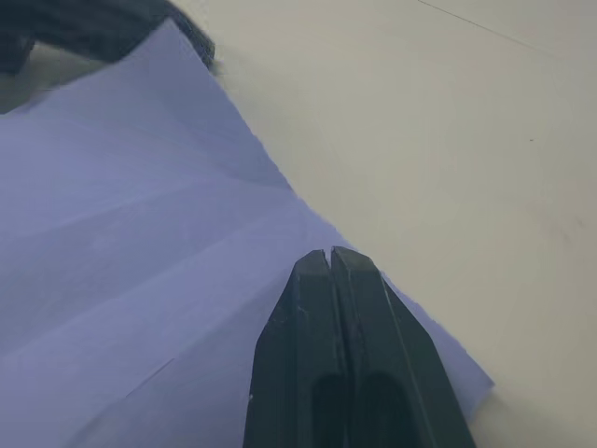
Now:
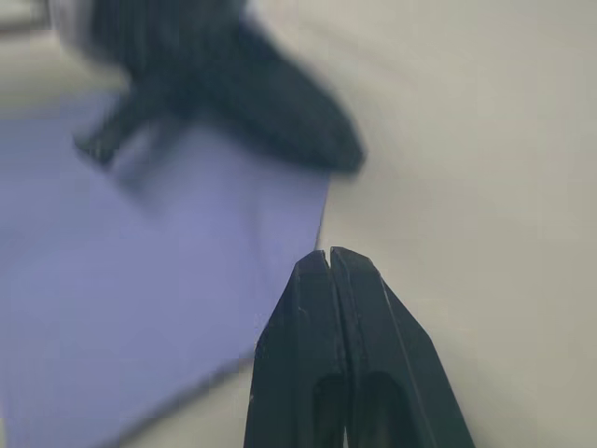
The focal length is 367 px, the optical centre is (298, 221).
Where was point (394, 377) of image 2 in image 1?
on the gripper
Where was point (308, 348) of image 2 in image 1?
on the gripper
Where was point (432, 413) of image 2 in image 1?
on the gripper
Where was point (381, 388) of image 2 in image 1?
on the gripper
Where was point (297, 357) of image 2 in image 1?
on the gripper
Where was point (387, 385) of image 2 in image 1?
on the gripper
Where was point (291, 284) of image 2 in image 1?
on the gripper
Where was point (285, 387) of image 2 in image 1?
on the gripper
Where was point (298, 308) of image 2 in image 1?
on the gripper
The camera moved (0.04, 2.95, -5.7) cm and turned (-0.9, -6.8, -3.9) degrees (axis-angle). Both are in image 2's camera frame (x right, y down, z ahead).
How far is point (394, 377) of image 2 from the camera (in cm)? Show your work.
In image 1: it moves with the camera, so can't triangulate
Depth by eye ~ 5.7 cm
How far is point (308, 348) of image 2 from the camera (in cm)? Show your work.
In image 1: it moves with the camera, so can't triangulate
Depth by eye ~ 6.0 cm
